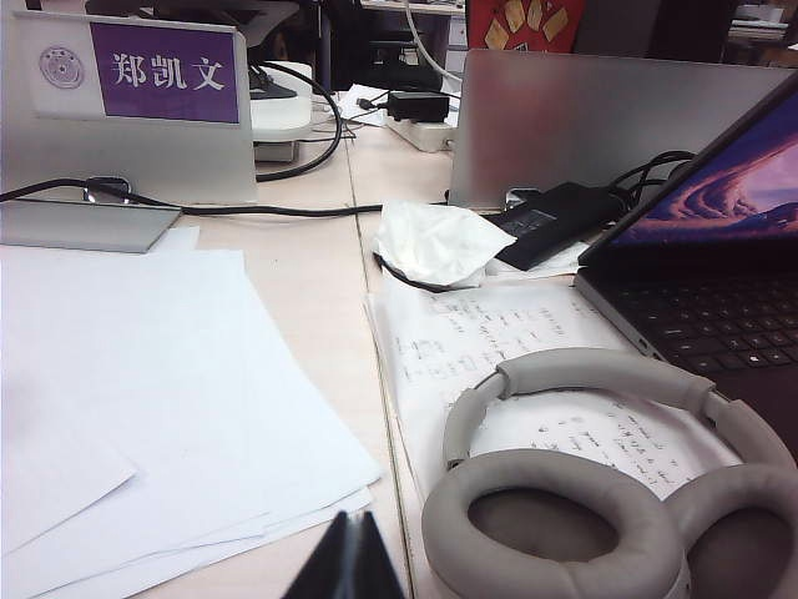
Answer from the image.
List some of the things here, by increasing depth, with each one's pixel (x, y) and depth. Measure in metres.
- gray headphones: [534, 524], 0.229 m
- white paper sheet: [147, 572], 0.240 m
- white paper sheet: [55, 466], 0.284 m
- white paper sheet: [177, 356], 0.368 m
- white paper sheet: [433, 347], 0.394 m
- crumpled white tissue: [444, 246], 0.464 m
- open laptop: [702, 278], 0.476 m
- white paper sheet: [175, 238], 0.516 m
- purple name plate: [145, 71], 0.517 m
- white paper sheet: [565, 262], 0.530 m
- black power adapter: [545, 224], 0.547 m
- open laptop: [544, 121], 0.594 m
- black cable: [665, 157], 0.624 m
- black power adapter: [417, 106], 0.828 m
- white paper sheet: [349, 109], 0.992 m

